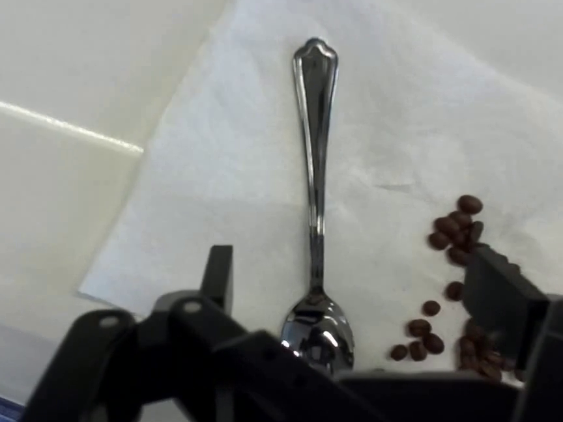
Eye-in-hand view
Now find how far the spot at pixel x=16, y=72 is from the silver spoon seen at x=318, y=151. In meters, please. 0.146 m
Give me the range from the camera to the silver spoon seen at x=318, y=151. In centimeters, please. 22.3 cm
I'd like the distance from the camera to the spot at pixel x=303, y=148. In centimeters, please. 22.3 cm
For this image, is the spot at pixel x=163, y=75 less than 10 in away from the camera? Yes
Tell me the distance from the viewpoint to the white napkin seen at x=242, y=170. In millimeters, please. 225 mm
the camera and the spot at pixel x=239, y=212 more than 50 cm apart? No
